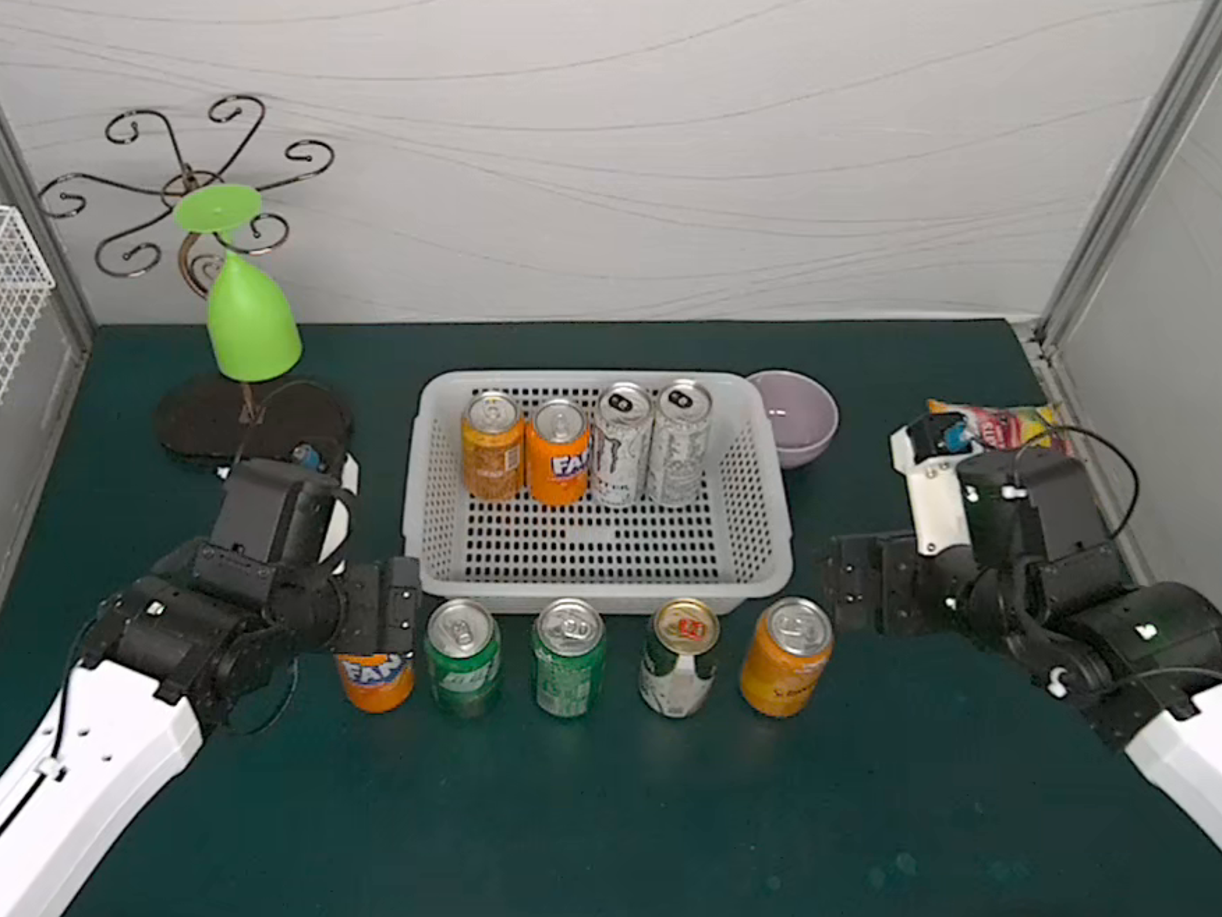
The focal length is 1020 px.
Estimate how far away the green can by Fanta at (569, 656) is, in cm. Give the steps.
Physical size ~ 11.7 cm
Opposite edges: (569, 592), (569, 719)
Size in the image = 719 - 592 = 127 px
Depth = focal length * physical size / size in the image = 1020 * 11.7 / 127 = 94.0 cm
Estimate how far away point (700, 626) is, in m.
0.865
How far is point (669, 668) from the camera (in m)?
0.859
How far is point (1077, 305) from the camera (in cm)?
122.2
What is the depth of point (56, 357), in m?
1.231
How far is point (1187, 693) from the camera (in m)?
0.494
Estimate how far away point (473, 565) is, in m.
1.029
